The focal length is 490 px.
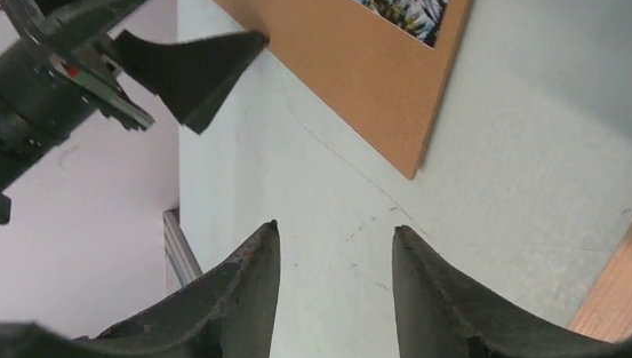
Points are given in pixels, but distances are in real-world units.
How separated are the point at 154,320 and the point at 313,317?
0.283 metres

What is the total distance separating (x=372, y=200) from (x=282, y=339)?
0.204 m

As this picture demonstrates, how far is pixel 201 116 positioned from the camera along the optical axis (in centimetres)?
33.4

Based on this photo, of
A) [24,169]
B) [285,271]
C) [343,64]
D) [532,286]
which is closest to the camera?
[532,286]

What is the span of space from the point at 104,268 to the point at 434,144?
0.669 meters

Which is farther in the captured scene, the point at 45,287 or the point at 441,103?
the point at 45,287

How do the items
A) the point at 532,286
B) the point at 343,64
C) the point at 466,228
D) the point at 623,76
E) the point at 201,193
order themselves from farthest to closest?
the point at 201,193 > the point at 343,64 > the point at 466,228 > the point at 532,286 > the point at 623,76

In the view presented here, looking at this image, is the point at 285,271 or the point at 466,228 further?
the point at 285,271

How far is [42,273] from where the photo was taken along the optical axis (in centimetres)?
70.2

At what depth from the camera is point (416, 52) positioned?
204 millimetres

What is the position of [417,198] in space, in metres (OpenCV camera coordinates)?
(0.047, 0.009, 0.225)

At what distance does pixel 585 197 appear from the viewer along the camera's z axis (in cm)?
15.1

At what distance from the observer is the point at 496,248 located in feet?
0.616

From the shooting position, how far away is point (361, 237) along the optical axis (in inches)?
10.76

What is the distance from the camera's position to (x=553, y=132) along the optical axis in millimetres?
157

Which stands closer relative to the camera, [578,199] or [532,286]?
[578,199]

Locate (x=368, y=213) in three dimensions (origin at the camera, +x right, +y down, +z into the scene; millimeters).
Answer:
(28, 18, 262)

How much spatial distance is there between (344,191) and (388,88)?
7.6cm

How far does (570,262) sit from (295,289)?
0.786 feet

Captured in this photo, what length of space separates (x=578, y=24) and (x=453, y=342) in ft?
0.385

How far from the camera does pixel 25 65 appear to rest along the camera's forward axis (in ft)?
0.903

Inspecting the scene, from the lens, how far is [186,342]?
6.4cm

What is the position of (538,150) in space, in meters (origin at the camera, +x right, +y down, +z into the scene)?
(0.076, -0.010, 0.163)
